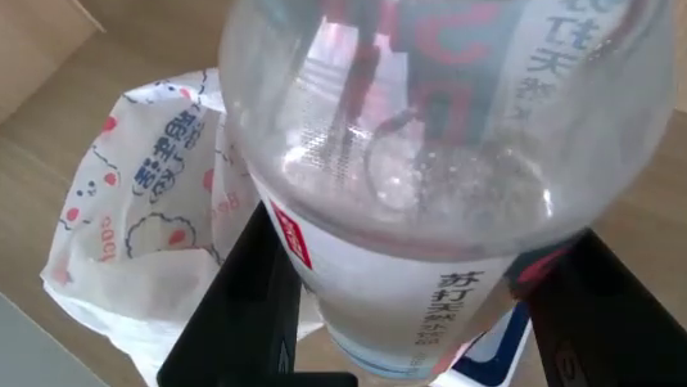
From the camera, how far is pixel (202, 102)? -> 40.6 centimetres
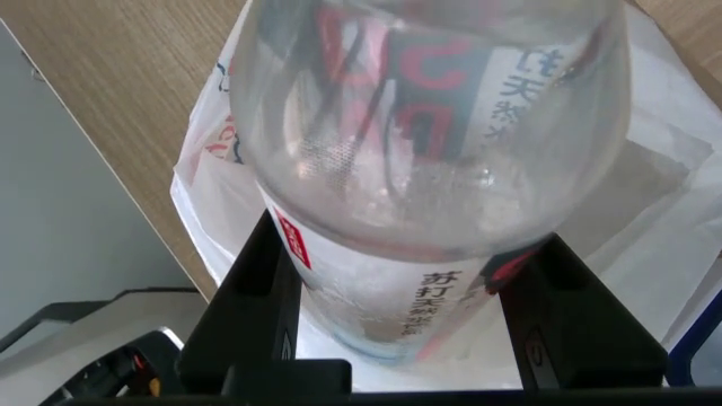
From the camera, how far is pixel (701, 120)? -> 22.0 centimetres
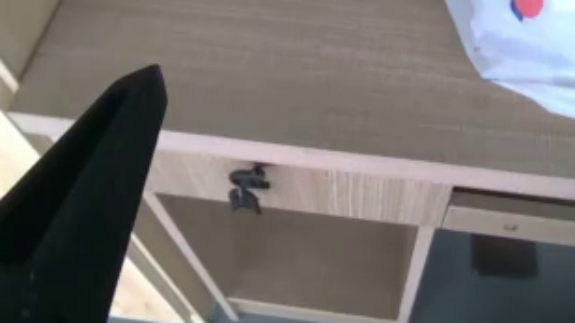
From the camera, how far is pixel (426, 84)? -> 42.9 centimetres
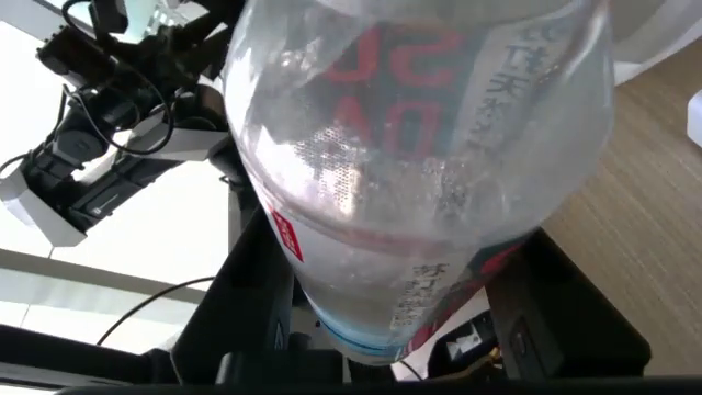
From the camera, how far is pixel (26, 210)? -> 48.1 centimetres
